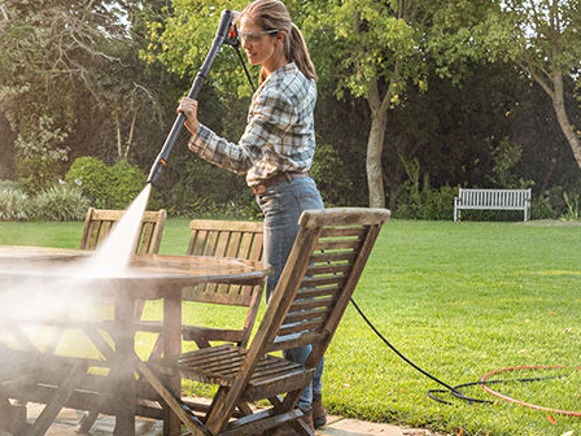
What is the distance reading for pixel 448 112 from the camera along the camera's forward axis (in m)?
20.8

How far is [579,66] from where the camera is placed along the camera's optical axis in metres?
20.4

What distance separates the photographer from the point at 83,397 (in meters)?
2.80

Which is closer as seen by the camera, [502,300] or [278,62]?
[278,62]

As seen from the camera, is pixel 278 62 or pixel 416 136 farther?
pixel 416 136

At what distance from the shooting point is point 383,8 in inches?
769

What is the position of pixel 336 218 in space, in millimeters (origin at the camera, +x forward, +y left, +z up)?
(2462, -132, -2)

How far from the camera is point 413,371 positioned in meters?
4.82

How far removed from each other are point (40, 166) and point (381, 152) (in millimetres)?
8257

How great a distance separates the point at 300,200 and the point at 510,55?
16.3 m

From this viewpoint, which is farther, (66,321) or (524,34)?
(524,34)

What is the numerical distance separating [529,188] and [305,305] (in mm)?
18531

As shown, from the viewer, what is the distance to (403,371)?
4811mm

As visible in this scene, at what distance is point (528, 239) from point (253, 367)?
12725mm

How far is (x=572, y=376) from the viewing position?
188 inches

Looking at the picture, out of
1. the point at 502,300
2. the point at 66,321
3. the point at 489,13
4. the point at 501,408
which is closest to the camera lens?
the point at 66,321

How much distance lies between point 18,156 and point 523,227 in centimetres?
1188

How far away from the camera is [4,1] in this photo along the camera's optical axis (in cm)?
2160

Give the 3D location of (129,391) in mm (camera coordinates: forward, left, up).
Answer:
(2744, 518, -555)

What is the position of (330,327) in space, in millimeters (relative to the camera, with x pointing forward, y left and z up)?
(2807, -130, -359)

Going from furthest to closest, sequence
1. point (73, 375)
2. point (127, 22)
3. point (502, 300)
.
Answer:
point (127, 22), point (502, 300), point (73, 375)

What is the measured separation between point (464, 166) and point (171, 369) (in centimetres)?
1886

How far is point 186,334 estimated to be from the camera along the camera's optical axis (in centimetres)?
343
